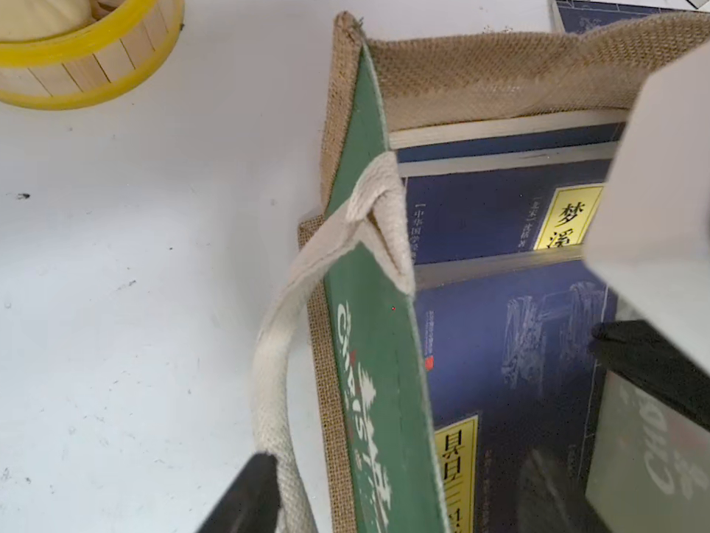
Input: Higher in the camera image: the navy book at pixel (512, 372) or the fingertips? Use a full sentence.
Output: In the camera image, the navy book at pixel (512, 372) appears higher than the fingertips.
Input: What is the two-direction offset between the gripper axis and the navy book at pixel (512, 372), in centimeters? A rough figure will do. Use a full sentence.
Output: In the gripper's own frame, pointing the fingers straight at the navy book at pixel (512, 372) calls for a shift of 6 cm to the right and 11 cm down.
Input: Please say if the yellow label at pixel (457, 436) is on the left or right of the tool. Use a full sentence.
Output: In this image, the yellow label at pixel (457, 436) sits on the gripper's right.
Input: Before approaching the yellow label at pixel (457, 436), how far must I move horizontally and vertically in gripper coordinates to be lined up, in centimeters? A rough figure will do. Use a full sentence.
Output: Aligning the claw with the yellow label at pixel (457, 436) in the gripper's own frame takes 3 cm to the right and 14 cm down.
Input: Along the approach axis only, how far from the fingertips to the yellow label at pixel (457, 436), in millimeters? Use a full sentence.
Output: The fingertips would draw even with the yellow label at pixel (457, 436) after a forward move of 120 mm.
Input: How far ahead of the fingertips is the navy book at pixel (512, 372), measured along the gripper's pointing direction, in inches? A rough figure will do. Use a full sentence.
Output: In the gripper's forward direction, the gap from the tips to the navy book at pixel (512, 372) measures 5 in.
